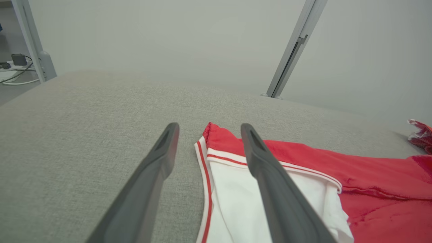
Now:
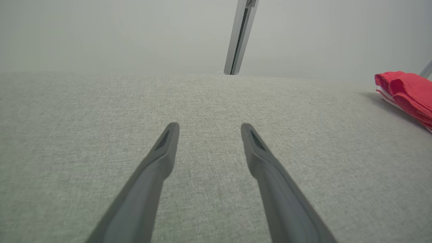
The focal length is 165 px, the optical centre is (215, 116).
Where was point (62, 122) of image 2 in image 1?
[182, 113]
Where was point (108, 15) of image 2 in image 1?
[188, 39]
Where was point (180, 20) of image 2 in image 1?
[240, 48]
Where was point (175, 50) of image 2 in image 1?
[231, 70]
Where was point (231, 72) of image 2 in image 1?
[272, 95]
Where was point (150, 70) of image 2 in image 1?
[207, 83]
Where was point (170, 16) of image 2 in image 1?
[233, 45]
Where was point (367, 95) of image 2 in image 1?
[394, 135]
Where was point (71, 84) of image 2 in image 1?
[176, 90]
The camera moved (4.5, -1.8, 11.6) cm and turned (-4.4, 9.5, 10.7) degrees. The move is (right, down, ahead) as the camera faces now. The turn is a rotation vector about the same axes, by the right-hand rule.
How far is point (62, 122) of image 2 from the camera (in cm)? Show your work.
Same point in image 1: (182, 113)
Lens distortion: too large to triangulate
Depth ≈ 15.8 cm
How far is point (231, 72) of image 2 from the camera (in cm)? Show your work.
Same point in image 1: (272, 95)
Lens distortion: small
Corrected for the turn = (272, 95) rotated by (4.4, -9.5, -10.7) degrees = (238, 76)
Shift in x = 238 - 231 = 7 px, too small to triangulate
Depth ≈ 68.3 cm
